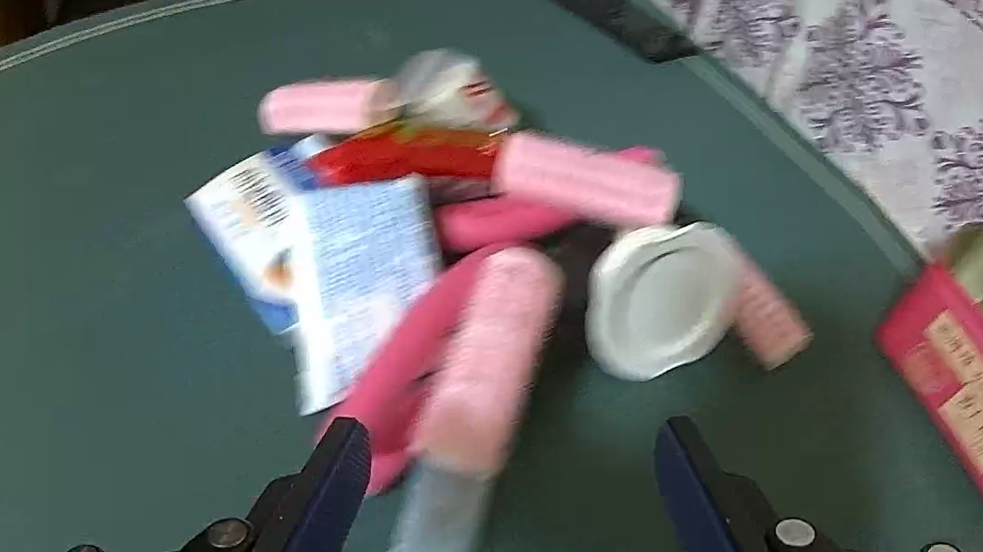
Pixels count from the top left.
### If a laser pointer's dot moved from the pale pink block at <599, 186> to the pink hair roller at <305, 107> on a screen displaying this picture, would it travel right or left?
A) right B) left
B

### In a 1x2 grid whose cells are indexed by increasing x, which cell contains the pink hair roller, column 1 or column 0?
A) column 1 B) column 0
B

